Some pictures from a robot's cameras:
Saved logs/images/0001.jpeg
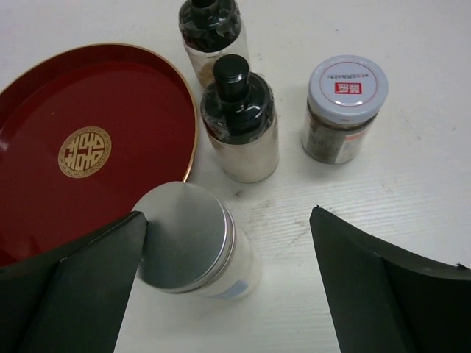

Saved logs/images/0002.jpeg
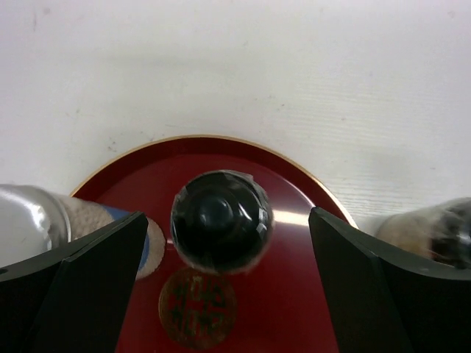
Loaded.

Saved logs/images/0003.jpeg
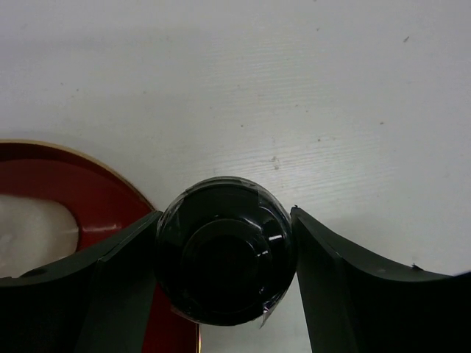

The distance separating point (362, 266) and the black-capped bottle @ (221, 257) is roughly 49 millimeters.
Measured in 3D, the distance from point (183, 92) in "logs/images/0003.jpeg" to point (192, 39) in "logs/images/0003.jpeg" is 54 millimeters.
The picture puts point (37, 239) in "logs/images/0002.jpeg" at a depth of 123 millimeters.
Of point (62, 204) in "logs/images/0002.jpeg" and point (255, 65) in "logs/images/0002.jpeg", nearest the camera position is point (62, 204) in "logs/images/0002.jpeg".
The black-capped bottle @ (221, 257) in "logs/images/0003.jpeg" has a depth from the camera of 105 millimeters.
